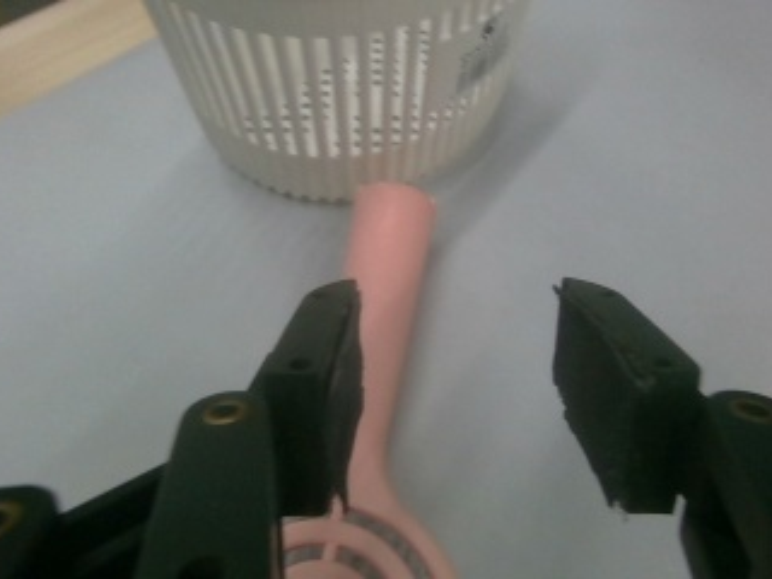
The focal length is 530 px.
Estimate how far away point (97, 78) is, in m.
0.253
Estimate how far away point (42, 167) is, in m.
0.224
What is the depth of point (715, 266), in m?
0.216
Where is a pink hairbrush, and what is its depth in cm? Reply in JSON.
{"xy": [370, 541], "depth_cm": 13.2}
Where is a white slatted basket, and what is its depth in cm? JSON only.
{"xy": [346, 90], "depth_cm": 16.6}
